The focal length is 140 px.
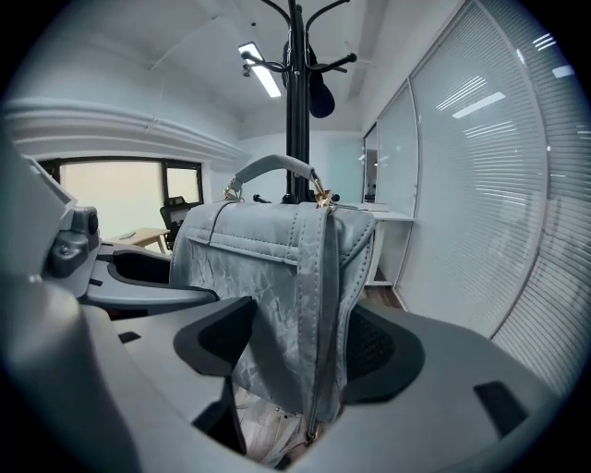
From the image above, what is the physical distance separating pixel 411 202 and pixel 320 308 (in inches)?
64.41

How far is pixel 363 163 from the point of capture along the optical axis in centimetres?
270.5

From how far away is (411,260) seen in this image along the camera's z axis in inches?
46.03

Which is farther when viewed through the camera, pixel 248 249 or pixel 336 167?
pixel 336 167

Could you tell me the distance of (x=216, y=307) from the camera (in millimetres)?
63

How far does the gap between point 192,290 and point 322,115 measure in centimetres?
48.6

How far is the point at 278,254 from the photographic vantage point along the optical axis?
81mm

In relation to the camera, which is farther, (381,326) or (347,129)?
(347,129)

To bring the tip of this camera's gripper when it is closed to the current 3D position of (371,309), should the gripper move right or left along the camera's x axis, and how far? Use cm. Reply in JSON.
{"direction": "right", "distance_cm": 4.6}

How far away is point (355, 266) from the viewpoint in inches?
2.79

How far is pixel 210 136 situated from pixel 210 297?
2825 millimetres

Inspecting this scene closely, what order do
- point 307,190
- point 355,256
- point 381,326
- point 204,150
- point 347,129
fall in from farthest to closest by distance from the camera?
point 347,129 → point 204,150 → point 307,190 → point 355,256 → point 381,326

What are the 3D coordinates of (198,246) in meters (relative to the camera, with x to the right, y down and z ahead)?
(-0.086, 0.012, 0.108)

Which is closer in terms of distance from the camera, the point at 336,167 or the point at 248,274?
the point at 248,274

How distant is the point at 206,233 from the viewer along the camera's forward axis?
102mm

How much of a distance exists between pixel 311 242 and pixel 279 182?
131.95 inches

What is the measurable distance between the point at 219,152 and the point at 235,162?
2.468 ft

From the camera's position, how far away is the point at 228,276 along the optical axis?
0.316 feet

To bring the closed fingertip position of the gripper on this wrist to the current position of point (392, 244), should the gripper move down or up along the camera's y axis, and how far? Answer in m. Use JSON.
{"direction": "down", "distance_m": 0.093}

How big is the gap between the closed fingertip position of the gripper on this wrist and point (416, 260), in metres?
1.522

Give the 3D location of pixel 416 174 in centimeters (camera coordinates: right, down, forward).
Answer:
(116.0, -56.8, 105.2)

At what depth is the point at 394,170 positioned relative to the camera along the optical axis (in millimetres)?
1478

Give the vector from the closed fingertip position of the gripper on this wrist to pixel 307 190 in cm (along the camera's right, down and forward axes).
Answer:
(3.4, -15.1, 21.2)

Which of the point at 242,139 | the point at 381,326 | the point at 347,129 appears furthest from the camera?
the point at 242,139

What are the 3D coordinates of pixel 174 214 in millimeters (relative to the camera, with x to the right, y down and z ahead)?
(-1996, -295, 1873)

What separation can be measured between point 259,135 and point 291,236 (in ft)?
12.565

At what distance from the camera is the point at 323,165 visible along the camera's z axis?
2.882 m
